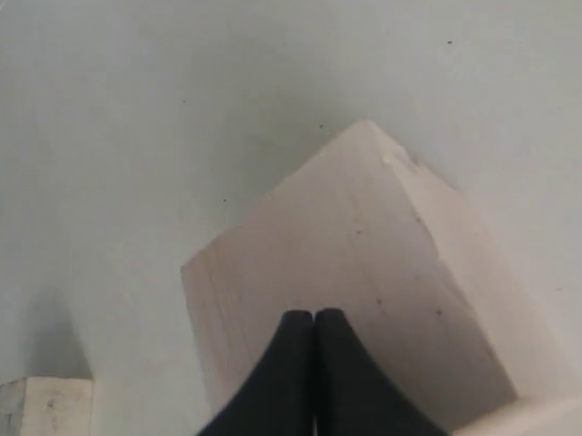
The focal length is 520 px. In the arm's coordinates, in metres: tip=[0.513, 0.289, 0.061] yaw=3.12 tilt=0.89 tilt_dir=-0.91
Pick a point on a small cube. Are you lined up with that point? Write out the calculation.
Small cube: at (39, 417)
Spot straight below the gripper: (462, 357)
Offset right in the picture ≈ -0.225 m
Offset up in the picture ≈ -0.032 m
Picture right, in the arm's axes = (cos(yaw), sin(yaw)) = (cos(3.12), sin(3.12)) = (-1.000, 0.022)
Picture up, in the arm's axes = (-sin(yaw), cos(yaw)) = (-0.022, -1.000)
Move = offset right · picture right + offset up · picture up = -0.225 · (-1.000, 0.022) + (-0.032) · (-0.022, -1.000) = (0.226, 0.027) m
Target = tip + move = (0.513, 0.289) + (0.226, 0.027) = (0.739, 0.316) m
Distance to move = √(0.226² + 0.027²) = 0.228 m
Lined up (within 0.02 m)? 0.228 ≥ 0.02, so no
